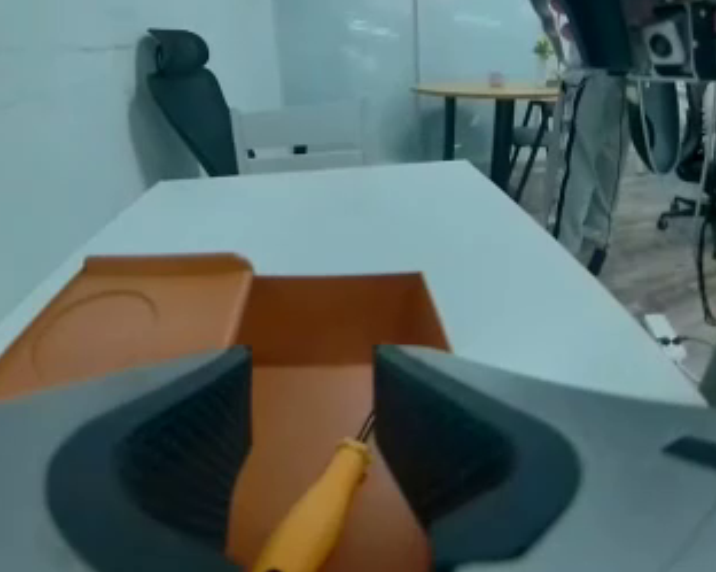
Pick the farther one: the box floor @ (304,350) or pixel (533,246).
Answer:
pixel (533,246)
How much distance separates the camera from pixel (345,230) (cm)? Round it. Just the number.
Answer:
42
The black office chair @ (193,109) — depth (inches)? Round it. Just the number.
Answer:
39
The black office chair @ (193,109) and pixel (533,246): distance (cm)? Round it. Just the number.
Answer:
111
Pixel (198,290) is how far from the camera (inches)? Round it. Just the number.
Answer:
9
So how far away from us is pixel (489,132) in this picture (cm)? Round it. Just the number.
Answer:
253
